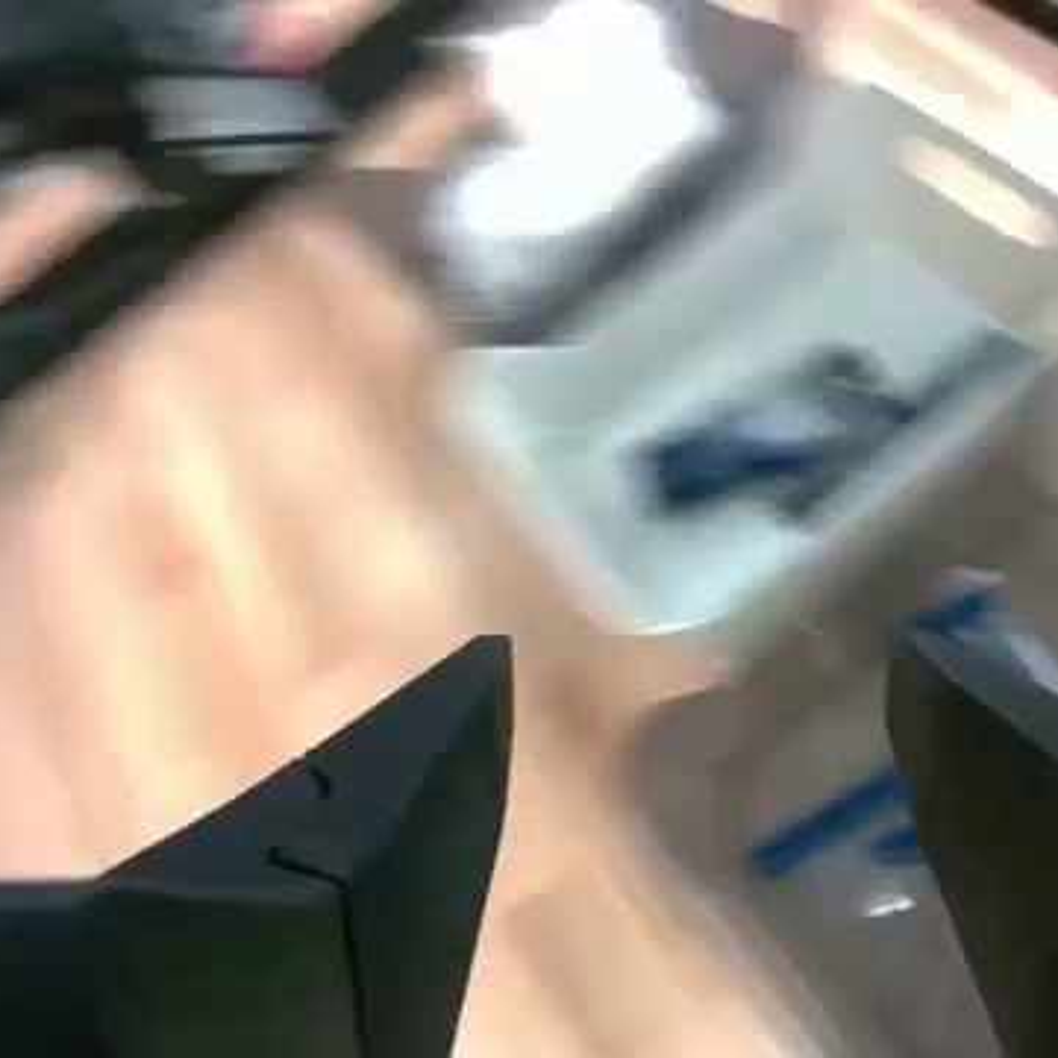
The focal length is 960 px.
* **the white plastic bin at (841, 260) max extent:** 21.2 cm
